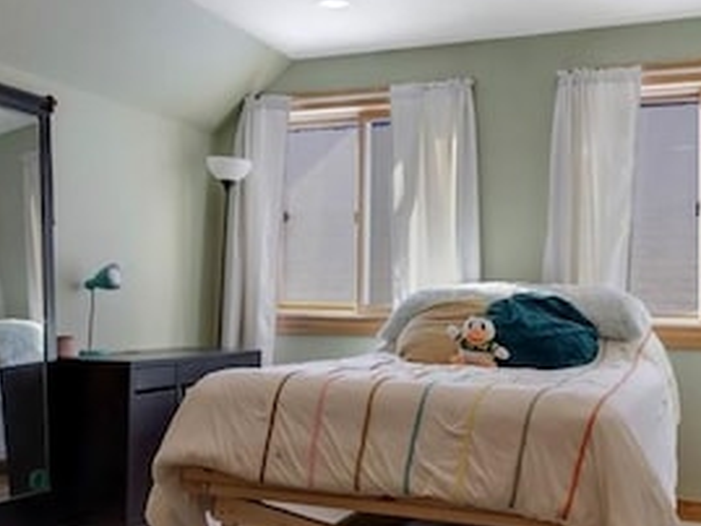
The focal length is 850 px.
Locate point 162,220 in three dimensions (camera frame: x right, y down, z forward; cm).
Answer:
(-106, -23, 498)

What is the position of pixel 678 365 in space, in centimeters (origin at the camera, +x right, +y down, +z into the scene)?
(166, 52, 417)

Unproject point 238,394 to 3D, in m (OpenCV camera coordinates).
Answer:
(-0.34, 0.41, 2.61)

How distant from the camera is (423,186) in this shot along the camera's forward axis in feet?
15.4

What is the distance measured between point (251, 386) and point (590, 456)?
105 cm

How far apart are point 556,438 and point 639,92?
2722 millimetres

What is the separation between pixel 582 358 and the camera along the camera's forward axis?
333cm

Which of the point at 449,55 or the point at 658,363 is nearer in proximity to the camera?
the point at 658,363

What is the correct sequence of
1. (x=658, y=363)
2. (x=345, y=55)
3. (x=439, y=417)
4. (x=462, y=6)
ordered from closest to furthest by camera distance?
(x=439, y=417) → (x=658, y=363) → (x=462, y=6) → (x=345, y=55)

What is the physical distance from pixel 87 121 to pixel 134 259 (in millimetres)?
758

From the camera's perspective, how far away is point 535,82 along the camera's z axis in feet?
15.1

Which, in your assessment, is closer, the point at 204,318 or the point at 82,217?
the point at 82,217

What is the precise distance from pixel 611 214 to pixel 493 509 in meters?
2.44

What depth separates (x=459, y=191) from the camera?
15.2 feet

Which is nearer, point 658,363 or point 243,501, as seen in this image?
point 243,501

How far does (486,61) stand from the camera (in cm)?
472

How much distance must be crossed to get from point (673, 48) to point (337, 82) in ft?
6.09

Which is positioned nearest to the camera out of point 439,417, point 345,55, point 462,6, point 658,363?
point 439,417

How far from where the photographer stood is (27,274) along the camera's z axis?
3977mm

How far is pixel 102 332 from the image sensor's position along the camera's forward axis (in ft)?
14.9

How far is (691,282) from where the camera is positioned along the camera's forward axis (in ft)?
13.9

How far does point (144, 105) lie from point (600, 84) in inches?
95.2

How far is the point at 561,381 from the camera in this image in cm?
262
